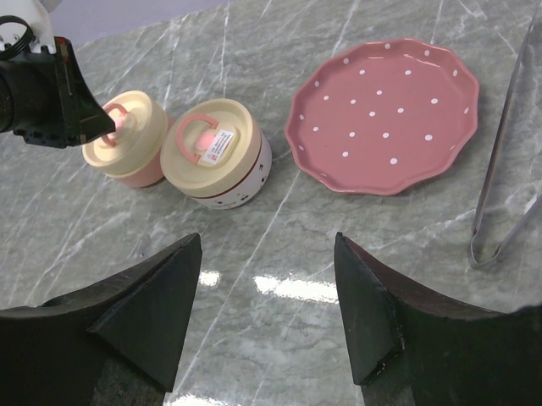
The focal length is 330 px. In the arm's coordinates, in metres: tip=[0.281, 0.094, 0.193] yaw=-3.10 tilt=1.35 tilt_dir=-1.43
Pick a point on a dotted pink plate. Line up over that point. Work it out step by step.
Dotted pink plate: at (383, 118)
Spot straight below the gripper: (352, 303)
Offset right in the image: about 0.053 m
Offset up in the image: about 0.188 m
Image right, in the arm's axes = (cos(yaw), sin(yaw)) = (cos(-3.10), sin(-3.10)) = (-0.999, -0.042)
Image up, in the arm's axes = (-sin(yaw), cos(yaw)) = (0.042, -0.999)
Move = offset right * image right + offset up * image up = 0.053 * (-0.999, -0.042) + 0.188 * (0.042, -0.999) = (-0.045, -0.190) m
Target = tip + move = (0.281, 0.094) + (-0.045, -0.190) = (0.236, -0.096) m
Distance to move = sqrt((-0.045)^2 + (-0.190)^2) = 0.195 m
Lined up already (within 0.02 m)? 0.195 >= 0.02, so no
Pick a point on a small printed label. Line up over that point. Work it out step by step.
Small printed label: at (212, 156)
Spot straight below the gripper: (352, 303)
Offset right in the image: about -0.119 m
Offset up in the image: about 0.145 m
Image right, in the arm's axes = (cos(yaw), sin(yaw)) = (cos(-3.10), sin(-3.10)) = (-0.999, -0.042)
Image up, in the arm's axes = (-sin(yaw), cos(yaw)) = (0.042, -0.999)
Move = offset right * image right + offset up * image up = -0.119 * (-0.999, -0.042) + 0.145 * (0.042, -0.999) = (0.125, -0.140) m
Target = tip + move = (0.281, 0.094) + (0.125, -0.140) = (0.406, -0.046) m
Distance to move = sqrt(0.125^2 + (-0.140)^2) = 0.188 m
Lined up already (within 0.02 m)? 0.188 >= 0.02, so no
